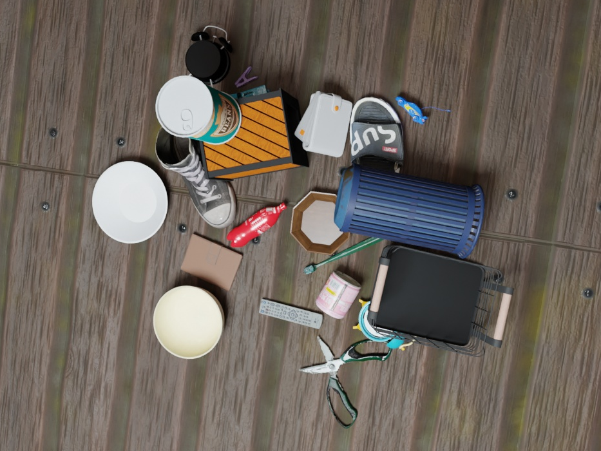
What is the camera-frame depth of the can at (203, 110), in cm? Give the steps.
Edges: (155, 110), (240, 110)
True size parallel to the image plane ≈ 15.0 cm
Apparent size = 240 − 155 = 85 px
Focal length ≈ 590 px
Depth = focal length × true size / apparent size = 590 × 15.0 / 85 = 104.1 cm
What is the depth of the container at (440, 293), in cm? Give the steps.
Edges: (374, 282), (508, 314)
True size parallel to the image plane ≈ 25.3 cm
Apparent size = √((508 − 374)² + (314 − 282)²) = 138 px
Depth = focal length × true size / apparent size = 590 × 25.3 / 138 = 108.2 cm
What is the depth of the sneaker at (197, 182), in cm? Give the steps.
Edges: (160, 128), (232, 222)
True size parallel to the image plane ≈ 24.1 cm
Apparent size = √((232 − 160)² + (222 − 128)²) = 118 px
Depth = focal length × true size / apparent size = 590 × 24.1 / 118 = 120.5 cm
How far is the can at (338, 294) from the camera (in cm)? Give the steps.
Edges: (349, 276), (327, 314)
True size parallel to the image plane ≈ 8.9 cm
Apparent size = √((349 − 327)² + (314 − 276)²) = 44 px
Depth = focal length × true size / apparent size = 590 × 8.9 / 44 = 119.3 cm
